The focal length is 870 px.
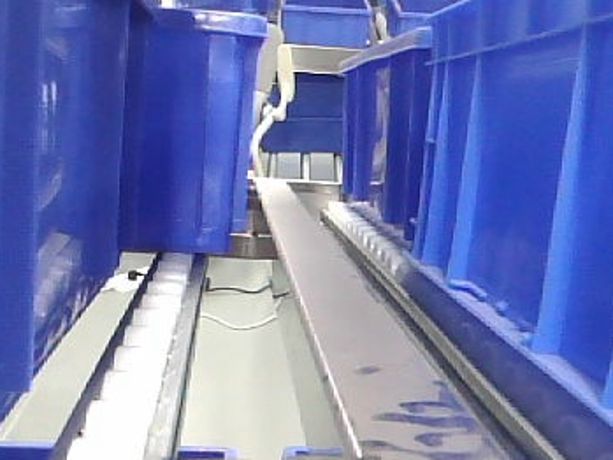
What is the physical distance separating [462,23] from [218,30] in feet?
0.679

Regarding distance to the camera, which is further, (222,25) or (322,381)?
(222,25)

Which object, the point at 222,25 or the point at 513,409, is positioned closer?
the point at 513,409

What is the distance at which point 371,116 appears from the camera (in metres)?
0.765

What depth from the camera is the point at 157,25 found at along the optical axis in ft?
1.968

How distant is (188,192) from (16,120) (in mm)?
379

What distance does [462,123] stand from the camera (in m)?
0.466

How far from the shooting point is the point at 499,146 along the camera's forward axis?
16.76 inches

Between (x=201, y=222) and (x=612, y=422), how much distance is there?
16.86 inches

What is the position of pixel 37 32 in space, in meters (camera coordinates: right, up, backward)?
(-0.084, 0.062, -0.269)

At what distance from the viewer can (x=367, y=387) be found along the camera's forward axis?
34.3 centimetres

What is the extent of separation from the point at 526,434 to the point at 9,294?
18.4 centimetres

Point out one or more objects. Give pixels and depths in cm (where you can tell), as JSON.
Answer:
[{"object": "track", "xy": [415, 411], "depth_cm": 31.8}, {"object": "floor", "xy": [236, 392]}]

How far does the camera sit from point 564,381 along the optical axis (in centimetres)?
29.8

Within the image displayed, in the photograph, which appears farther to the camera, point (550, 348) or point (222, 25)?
point (222, 25)

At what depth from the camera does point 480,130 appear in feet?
1.469

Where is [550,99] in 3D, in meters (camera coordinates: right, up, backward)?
(0.100, 0.053, -0.367)

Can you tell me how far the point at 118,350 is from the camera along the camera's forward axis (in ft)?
1.401
